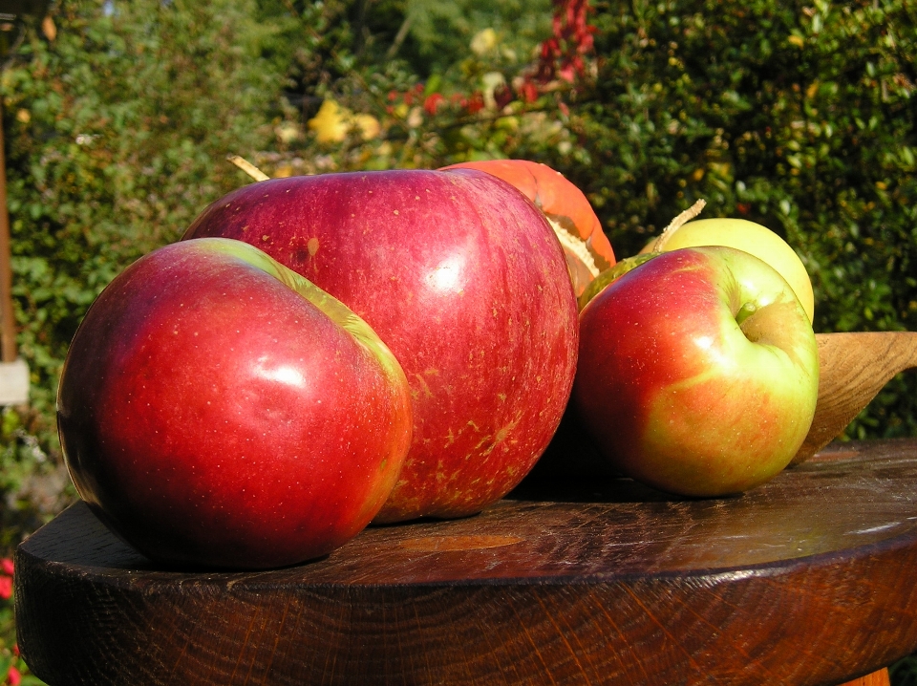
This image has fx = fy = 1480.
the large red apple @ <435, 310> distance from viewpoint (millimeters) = 360
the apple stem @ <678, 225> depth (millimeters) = 452
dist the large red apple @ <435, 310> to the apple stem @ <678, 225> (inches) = 4.7
